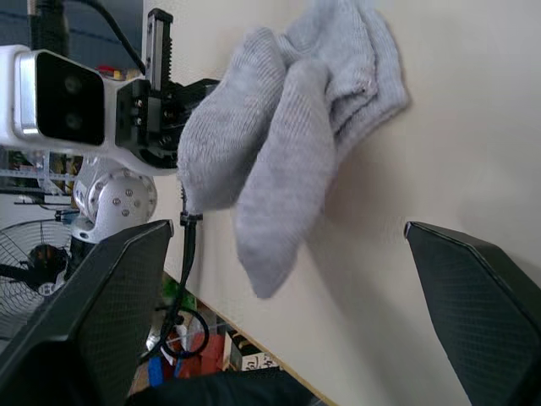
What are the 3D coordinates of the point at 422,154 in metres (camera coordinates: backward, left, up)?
(-0.120, -0.055, 0.017)

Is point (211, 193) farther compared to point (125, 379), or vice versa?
point (211, 193)

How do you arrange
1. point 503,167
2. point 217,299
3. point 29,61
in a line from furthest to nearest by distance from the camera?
point 217,299 → point 29,61 → point 503,167

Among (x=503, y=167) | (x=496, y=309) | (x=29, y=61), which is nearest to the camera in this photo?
(x=496, y=309)

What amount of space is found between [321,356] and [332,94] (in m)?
0.13

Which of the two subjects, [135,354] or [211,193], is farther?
[211,193]

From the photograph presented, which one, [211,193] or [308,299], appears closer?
[211,193]

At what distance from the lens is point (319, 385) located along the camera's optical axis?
173mm

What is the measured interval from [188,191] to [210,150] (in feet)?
0.06

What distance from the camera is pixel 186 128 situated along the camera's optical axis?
115 mm

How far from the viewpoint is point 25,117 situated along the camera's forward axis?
146 mm

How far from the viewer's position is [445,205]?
11.3cm

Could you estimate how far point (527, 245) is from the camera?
0.09 m

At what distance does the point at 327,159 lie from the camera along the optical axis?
105 mm

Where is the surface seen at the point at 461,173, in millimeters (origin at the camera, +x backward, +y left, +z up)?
(-108, -63, 9)

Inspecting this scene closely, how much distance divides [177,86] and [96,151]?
58mm

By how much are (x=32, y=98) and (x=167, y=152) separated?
2.73 inches

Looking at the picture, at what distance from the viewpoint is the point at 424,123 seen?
119mm

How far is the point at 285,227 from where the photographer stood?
0.10m

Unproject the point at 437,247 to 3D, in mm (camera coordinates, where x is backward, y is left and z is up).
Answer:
(-86, -43, -12)

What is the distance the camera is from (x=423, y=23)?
12.0 centimetres

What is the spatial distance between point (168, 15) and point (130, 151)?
0.263ft

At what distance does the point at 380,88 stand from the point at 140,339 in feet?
0.40
